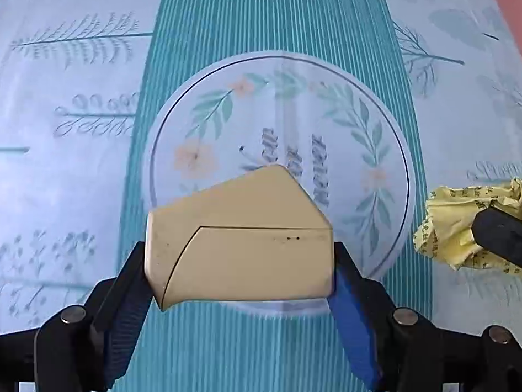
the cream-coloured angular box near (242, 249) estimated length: 2 inches.
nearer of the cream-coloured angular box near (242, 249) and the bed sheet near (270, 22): The cream-coloured angular box.
